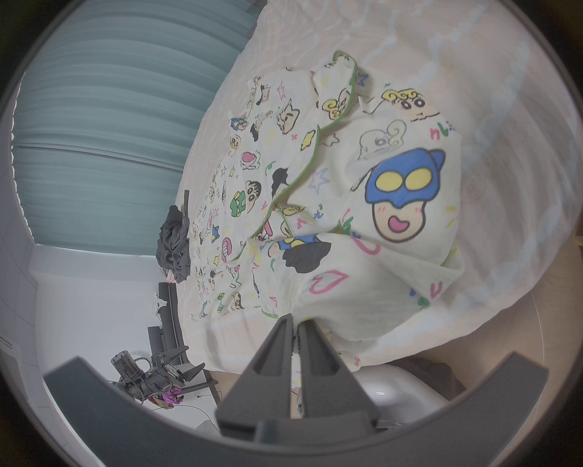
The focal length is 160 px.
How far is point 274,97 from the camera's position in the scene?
0.20m

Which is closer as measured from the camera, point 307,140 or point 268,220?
point 307,140

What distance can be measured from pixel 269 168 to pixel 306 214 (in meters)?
0.09

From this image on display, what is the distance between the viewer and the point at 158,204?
151.7cm

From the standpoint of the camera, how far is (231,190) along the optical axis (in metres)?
0.29

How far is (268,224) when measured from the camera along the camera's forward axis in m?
0.19

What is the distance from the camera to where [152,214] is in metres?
1.56

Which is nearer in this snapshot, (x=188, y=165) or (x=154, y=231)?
(x=188, y=165)

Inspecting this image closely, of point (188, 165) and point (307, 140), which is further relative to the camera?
point (188, 165)

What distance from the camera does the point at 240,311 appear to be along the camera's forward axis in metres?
0.23

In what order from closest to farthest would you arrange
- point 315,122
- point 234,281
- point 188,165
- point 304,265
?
point 304,265, point 315,122, point 234,281, point 188,165

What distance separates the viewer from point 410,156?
7.5cm

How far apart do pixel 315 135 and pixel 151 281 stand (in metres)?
2.82

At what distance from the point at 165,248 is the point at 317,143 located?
85.3cm

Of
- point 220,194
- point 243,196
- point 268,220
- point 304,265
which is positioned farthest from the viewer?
point 220,194

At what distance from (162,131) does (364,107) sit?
5.640 ft

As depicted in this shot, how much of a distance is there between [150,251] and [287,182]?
9.415ft

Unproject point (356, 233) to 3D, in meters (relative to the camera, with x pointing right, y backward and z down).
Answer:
(0.041, -0.095, 0.000)

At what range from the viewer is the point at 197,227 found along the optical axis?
475 mm

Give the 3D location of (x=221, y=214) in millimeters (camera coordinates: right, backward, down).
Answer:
(-151, -325, -41)

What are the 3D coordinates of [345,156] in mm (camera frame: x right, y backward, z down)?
(48, -128, -69)

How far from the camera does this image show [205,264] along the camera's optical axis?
399mm

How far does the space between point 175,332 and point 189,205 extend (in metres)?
2.05
